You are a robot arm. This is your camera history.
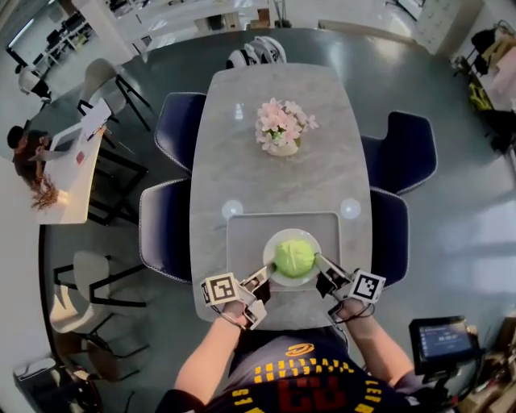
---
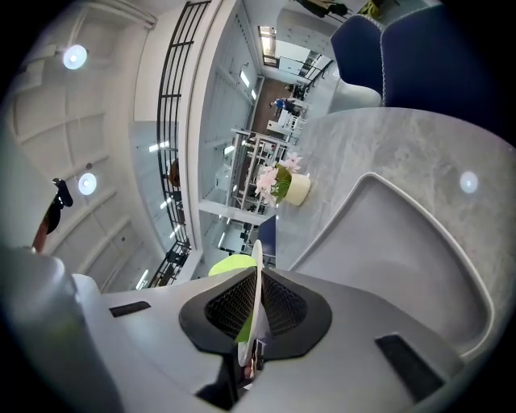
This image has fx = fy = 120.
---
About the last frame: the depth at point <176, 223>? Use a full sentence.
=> From where the picture was taken, point <176, 223> is about 13.7 feet away.
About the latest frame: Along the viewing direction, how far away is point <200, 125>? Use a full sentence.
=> Looking through the camera, point <200, 125> is about 6.6 feet away.
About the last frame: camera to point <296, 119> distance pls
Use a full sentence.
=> The camera is separated from point <296, 119> by 12.4 feet.
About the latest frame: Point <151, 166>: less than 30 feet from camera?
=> yes
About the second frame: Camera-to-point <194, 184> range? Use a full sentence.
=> Point <194, 184> lies at roughly 9.2 feet from the camera.
